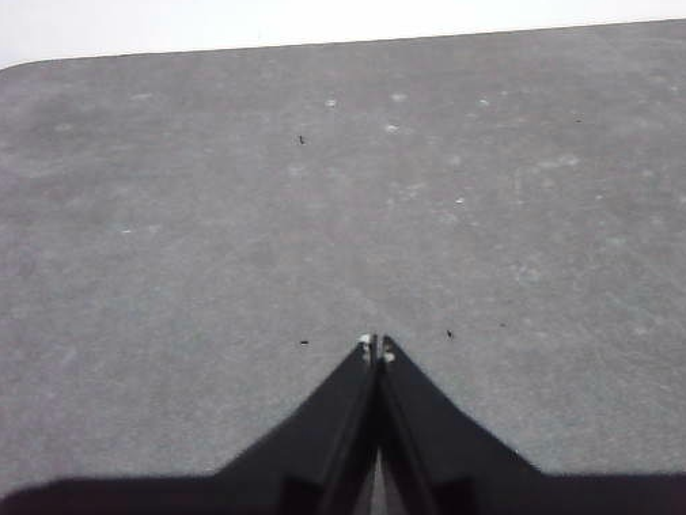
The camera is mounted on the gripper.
Depth-wise, of the spot at (529, 383) and the spot at (40, 288), the nearer is the spot at (529, 383).
Depth-wise, of the spot at (412, 472) and the spot at (152, 291), the nearer is the spot at (412, 472).
Depth-wise, of the spot at (79, 392) and the spot at (79, 311), the nearer is the spot at (79, 392).
